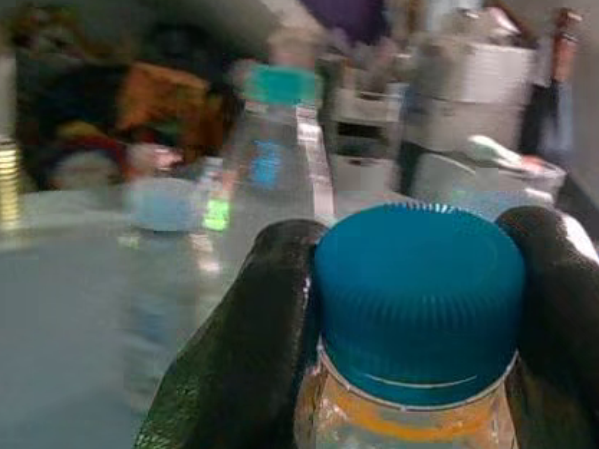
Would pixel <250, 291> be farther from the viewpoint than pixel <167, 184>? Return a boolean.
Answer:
False
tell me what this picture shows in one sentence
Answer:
a clear bottle with a ribbed blue cap is held between two dark gripper fingers, with more bottles, white containers and clutter blurred behind it.
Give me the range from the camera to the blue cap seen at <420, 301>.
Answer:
7.3 centimeters.
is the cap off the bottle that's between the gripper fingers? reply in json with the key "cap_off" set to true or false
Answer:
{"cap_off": false}
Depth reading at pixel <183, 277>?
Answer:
31.9 centimeters.
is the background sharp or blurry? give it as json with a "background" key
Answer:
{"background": "blurry"}
